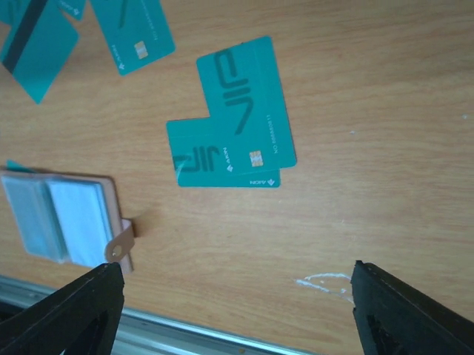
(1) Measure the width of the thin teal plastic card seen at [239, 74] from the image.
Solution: 2.1 inches
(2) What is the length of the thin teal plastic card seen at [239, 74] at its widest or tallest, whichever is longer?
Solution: 3.4 inches
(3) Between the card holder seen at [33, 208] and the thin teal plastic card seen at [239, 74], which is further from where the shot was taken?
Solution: the card holder
